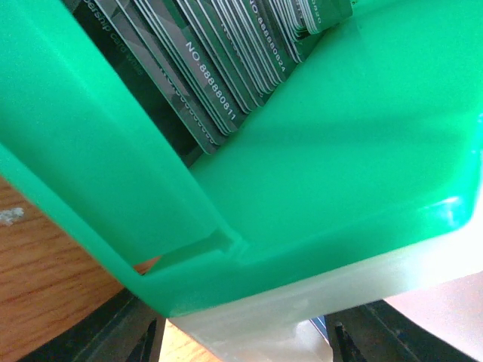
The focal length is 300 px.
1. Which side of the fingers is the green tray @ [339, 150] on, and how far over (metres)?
0.020 m to the right.
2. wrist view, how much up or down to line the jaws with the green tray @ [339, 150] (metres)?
It's 0.051 m up.
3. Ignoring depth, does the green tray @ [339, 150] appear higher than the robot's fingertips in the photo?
Yes.
